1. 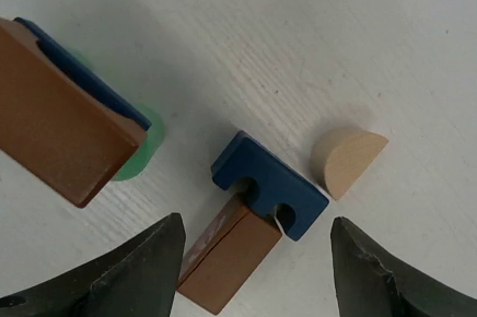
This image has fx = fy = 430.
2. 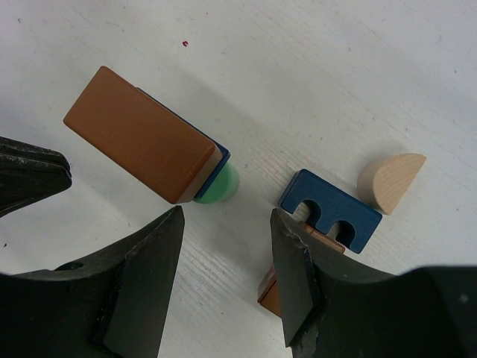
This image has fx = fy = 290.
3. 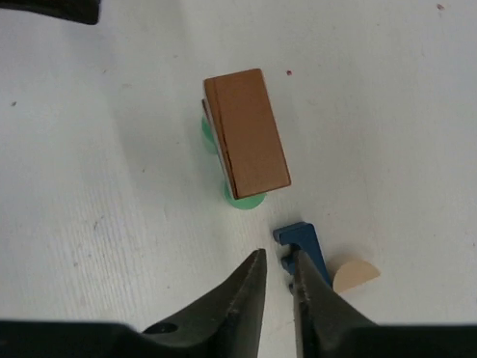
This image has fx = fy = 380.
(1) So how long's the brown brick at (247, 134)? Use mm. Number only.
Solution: 59
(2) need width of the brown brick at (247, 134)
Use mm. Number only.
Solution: 30
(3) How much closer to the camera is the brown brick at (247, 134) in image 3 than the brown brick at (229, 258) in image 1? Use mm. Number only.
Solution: 48
